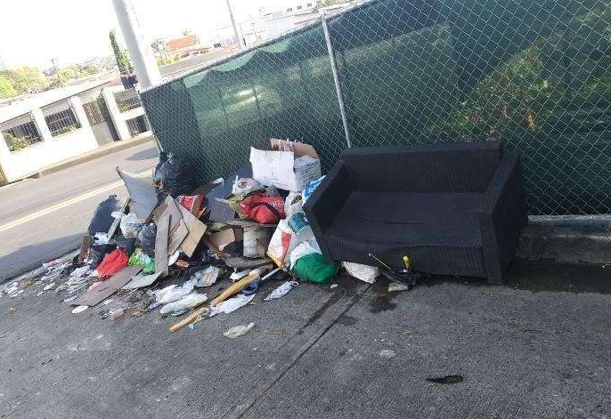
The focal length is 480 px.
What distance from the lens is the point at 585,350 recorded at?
253 cm

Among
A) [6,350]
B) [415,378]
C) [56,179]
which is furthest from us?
[56,179]

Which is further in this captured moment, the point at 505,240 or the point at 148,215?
the point at 148,215

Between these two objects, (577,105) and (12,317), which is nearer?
(577,105)

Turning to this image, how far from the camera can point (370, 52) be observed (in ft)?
13.4

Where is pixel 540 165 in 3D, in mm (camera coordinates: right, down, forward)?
(1763, -328, 3591)

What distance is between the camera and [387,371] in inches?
109

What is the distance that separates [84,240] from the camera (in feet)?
21.4

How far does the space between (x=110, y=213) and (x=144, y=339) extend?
345cm

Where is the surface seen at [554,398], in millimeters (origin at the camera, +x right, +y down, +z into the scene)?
(1179, 899, 2269)

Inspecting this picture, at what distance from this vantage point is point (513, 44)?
3.36 m

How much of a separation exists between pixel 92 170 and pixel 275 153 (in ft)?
45.4

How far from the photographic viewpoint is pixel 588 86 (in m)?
3.17

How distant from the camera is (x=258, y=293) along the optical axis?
4.21 meters

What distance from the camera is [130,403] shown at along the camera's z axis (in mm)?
3189

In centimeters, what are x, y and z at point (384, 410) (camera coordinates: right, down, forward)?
(41, 105, 249)

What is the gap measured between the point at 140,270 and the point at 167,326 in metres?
1.60

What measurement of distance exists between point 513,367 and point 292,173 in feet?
9.23

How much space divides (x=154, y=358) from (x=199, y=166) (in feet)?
11.5

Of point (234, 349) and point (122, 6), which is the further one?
point (122, 6)

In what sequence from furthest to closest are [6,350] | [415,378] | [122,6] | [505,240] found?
[122,6] > [6,350] > [505,240] > [415,378]

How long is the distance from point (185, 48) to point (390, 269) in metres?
80.8

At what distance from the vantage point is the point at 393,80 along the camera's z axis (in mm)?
4036
